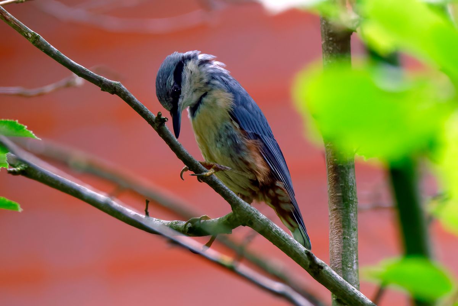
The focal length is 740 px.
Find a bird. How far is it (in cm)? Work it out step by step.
Pixel: (229, 134)
Edge pixels: (171, 54), (311, 246)
Size in the image = √((311 - 171)² + (246 - 54)²) = 238 px
Physical size ≈ 11.8 cm
Depth = focal length × physical size / size in the image = 740 × 11.8 / 238 = 36.7 cm
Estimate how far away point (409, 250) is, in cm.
29.3
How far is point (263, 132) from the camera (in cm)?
37.9
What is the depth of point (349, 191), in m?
0.289
